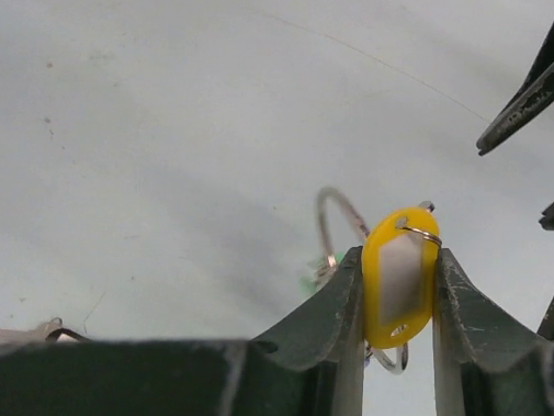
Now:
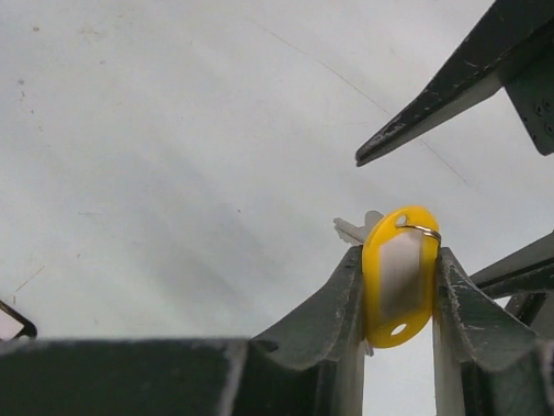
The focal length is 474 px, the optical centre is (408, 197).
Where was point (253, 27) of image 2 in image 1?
[255, 15]
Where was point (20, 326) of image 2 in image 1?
hidden
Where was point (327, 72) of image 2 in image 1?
[338, 46]
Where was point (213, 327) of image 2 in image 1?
hidden
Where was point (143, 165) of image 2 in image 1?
[174, 179]
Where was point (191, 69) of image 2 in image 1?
[201, 73]
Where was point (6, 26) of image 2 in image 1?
[22, 69]
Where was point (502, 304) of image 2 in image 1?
out of view
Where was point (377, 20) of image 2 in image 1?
out of view
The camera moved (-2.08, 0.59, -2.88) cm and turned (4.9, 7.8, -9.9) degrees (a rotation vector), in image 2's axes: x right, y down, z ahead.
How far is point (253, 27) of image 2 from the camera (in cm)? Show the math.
In image 1: (255, 15)
Lens distortion: small
Without the rotation = (255, 15) rotated by (-4.9, -7.8, 9.9) degrees = (218, 23)
Shift in x = 218 − 253 = -35 px
Pixels from centre = 218 − 408 = -190 px
Depth = (focal length × move right − pixels from centre × move ahead) ÷ shift = (474 × (-2.08) − (-190) × (-2.88)) ÷ (-35) = (-985.92 − 547.2) ÷ (-35) = -1533.12 ÷ (-35) = 43.8 cm
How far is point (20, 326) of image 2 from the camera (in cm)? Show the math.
In image 1: hidden, so can't triangulate
Estimated depth ≈ 32.6 cm
